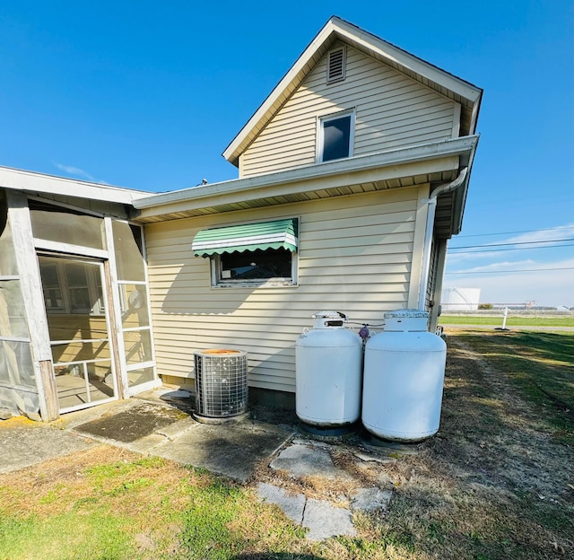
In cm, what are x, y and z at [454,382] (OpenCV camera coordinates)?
(319, 196, 485)

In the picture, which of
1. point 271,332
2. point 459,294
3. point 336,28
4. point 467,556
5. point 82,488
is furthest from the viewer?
point 459,294

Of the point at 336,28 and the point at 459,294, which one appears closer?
the point at 336,28

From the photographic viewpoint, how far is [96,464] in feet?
8.02

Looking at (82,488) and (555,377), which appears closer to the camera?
(82,488)

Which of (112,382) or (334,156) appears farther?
(334,156)

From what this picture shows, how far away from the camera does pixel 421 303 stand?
9.77ft

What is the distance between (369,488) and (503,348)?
895 cm

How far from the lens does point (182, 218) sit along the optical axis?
4270 mm

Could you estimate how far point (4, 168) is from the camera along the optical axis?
285 centimetres

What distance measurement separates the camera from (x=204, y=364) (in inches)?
127

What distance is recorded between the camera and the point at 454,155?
8.20 feet

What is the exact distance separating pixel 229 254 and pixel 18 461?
3212 millimetres

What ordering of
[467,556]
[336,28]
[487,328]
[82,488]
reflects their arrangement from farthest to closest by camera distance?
[487,328]
[336,28]
[82,488]
[467,556]

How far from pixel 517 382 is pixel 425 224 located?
4223mm

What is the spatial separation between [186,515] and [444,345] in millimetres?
2528

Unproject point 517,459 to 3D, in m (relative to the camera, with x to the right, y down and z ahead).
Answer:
(2.25, 1.75, 2.49)

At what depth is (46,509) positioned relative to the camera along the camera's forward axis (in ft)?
6.23

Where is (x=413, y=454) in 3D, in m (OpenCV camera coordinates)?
(1.26, 1.74, 2.53)

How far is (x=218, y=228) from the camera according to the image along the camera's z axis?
12.9ft

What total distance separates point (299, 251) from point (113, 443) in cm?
312

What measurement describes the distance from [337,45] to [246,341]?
6.15 metres

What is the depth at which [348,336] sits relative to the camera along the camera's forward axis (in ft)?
9.12
